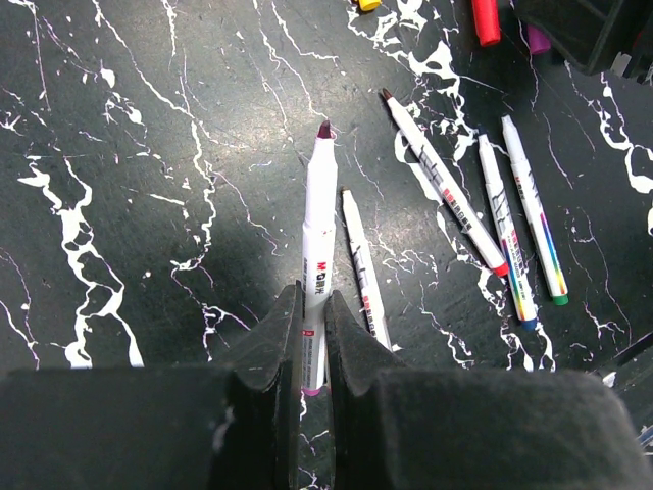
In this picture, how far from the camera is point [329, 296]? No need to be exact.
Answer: 137 millimeters.
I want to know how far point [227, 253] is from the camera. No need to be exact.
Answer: 219 millimeters.
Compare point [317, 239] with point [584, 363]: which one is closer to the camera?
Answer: Point [317, 239].
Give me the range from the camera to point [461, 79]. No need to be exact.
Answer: 238 millimeters.
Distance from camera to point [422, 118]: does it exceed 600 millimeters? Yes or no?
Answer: No.
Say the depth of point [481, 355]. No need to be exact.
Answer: 261 millimeters.
